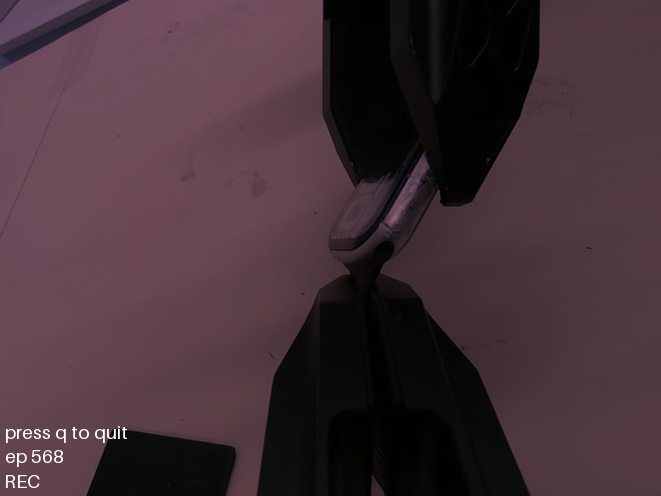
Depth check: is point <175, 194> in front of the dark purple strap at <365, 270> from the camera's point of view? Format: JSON {"answer": false}
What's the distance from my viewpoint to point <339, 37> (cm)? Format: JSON {"answer_cm": 10.1}
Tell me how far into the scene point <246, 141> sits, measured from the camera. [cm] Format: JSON {"answer_cm": 23.7}
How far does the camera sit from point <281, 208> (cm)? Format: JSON {"answer_cm": 19.5}
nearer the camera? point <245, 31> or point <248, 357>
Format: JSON {"answer": "point <248, 357>"}
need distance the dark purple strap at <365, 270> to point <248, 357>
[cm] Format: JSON {"answer_cm": 9.1}
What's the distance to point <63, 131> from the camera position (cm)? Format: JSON {"answer_cm": 35.0}
